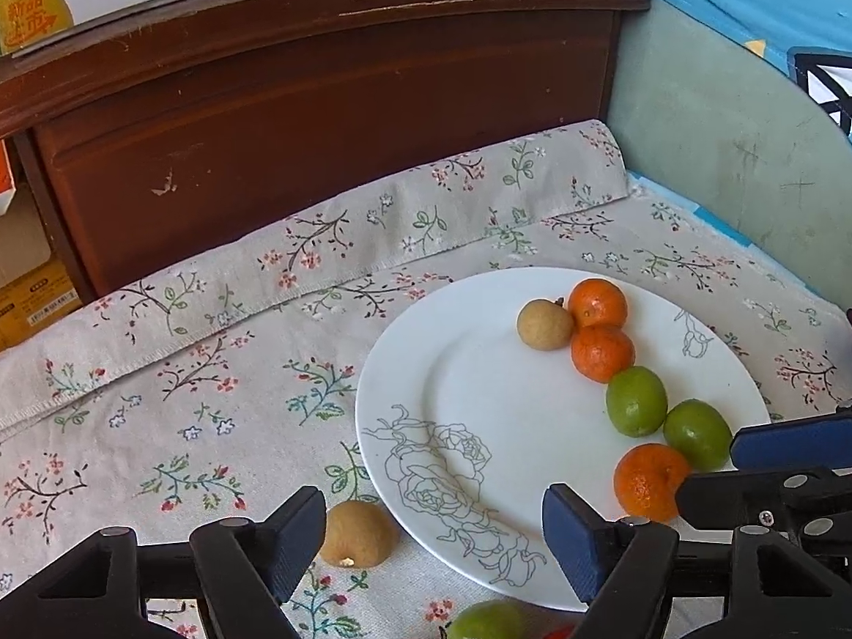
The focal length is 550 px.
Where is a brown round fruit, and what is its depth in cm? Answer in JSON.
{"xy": [360, 531], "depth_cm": 19.6}
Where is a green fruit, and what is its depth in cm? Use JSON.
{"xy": [636, 396], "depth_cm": 23.6}
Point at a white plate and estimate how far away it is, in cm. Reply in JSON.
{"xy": [469, 422], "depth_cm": 25.5}
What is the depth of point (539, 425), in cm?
25.4
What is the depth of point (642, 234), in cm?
39.0
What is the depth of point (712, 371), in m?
0.270
